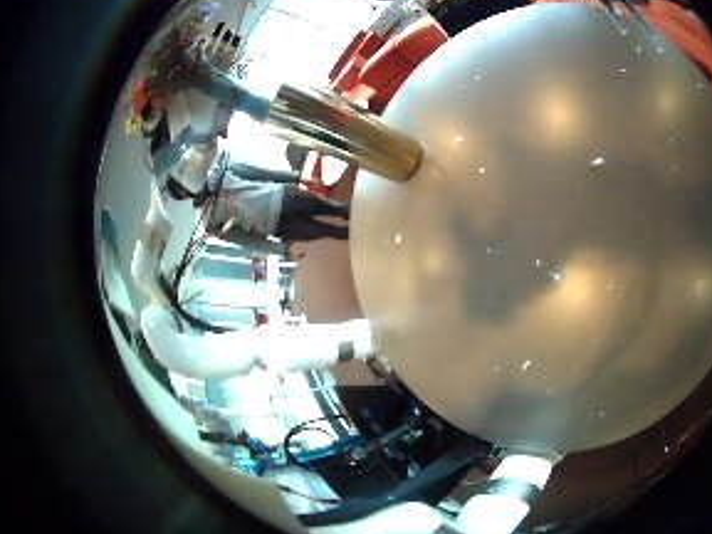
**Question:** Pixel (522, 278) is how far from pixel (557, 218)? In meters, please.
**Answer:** approx. 0.083 meters

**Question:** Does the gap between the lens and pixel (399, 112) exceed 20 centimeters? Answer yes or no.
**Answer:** yes

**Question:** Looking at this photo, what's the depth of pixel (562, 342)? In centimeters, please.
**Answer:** approx. 11.7 centimeters

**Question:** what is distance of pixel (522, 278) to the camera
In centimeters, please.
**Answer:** approx. 15.9 centimeters

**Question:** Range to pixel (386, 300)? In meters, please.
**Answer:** approx. 0.393 meters

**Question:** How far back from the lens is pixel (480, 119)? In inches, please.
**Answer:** approx. 7.2 inches

